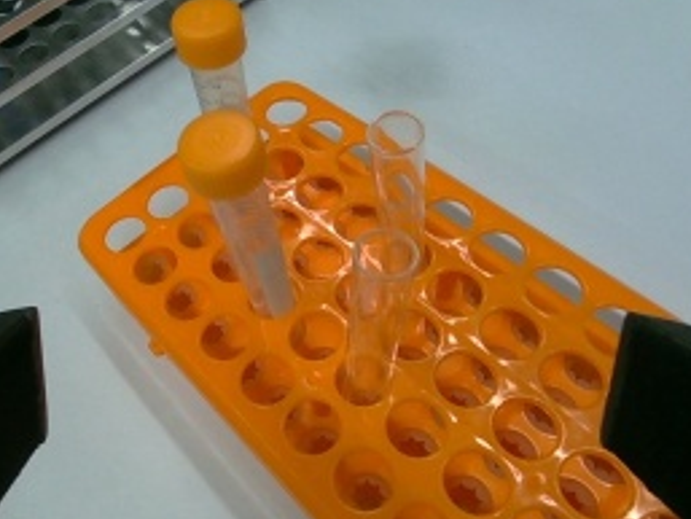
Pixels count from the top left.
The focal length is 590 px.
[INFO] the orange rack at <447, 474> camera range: 17.5 centimetres
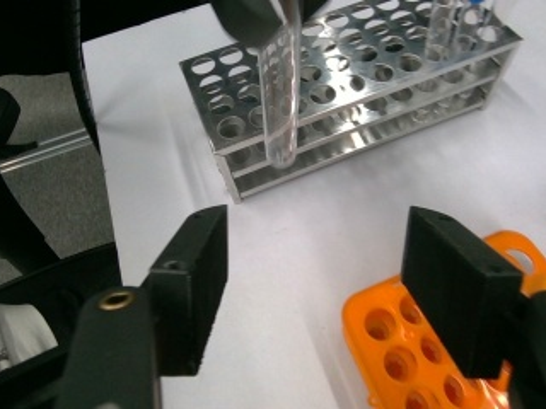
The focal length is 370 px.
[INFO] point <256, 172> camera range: 30.6 centimetres
